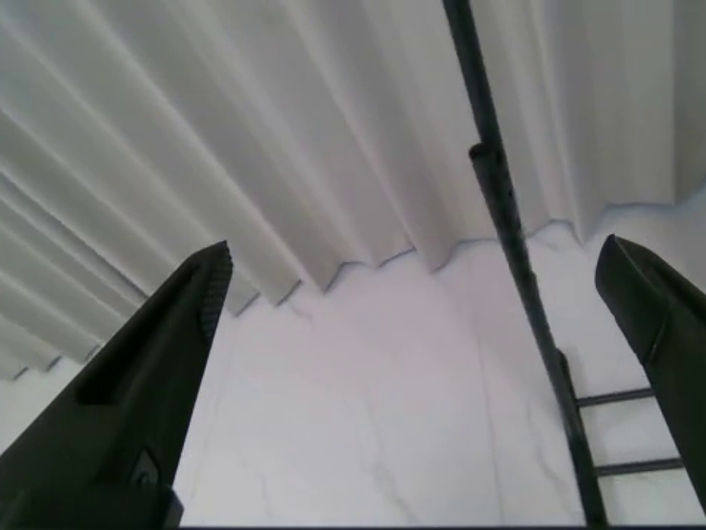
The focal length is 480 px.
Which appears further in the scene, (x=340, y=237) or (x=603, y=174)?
(x=340, y=237)

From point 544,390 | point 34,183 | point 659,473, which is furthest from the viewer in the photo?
point 34,183

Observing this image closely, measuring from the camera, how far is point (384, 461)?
3.699 feet

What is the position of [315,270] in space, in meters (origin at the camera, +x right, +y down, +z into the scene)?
(-0.115, 0.018, 1.503)

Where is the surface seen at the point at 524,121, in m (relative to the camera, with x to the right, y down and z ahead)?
(0.414, -0.345, 1.134)

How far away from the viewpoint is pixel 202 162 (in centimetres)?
124.9

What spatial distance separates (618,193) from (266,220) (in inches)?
37.87

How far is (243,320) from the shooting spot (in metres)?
1.699

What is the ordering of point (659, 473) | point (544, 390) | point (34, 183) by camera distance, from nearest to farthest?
point (659, 473), point (544, 390), point (34, 183)

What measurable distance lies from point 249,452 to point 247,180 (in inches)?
29.04

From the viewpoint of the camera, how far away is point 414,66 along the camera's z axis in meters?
1.078

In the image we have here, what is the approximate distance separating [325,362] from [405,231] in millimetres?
447

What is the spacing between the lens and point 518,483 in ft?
3.164

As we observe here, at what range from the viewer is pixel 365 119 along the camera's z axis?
1.118 metres

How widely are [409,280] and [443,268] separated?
111 mm

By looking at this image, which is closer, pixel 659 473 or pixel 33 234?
pixel 659 473

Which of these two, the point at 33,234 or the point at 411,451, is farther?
the point at 33,234

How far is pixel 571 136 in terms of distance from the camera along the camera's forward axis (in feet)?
3.579

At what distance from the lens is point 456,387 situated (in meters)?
1.169

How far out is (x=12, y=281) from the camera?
162.7cm

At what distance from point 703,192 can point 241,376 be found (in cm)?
142.5

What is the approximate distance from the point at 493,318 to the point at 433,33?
2.337 feet

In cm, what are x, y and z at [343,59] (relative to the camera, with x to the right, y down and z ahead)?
(-2.0, -44.2, 103.4)
